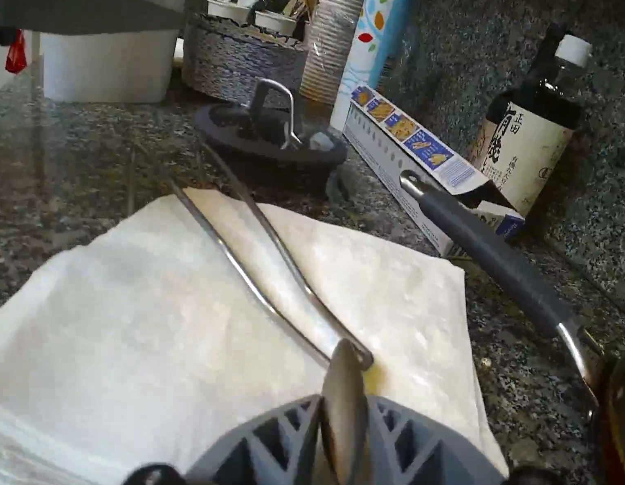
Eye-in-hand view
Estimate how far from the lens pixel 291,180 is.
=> 37.1 cm.
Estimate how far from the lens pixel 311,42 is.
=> 70.8 cm.
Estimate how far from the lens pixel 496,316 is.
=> 28.5 cm.
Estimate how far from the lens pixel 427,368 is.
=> 14.7 cm.
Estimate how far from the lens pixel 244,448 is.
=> 8.6 cm.
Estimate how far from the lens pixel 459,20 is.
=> 61.5 cm.
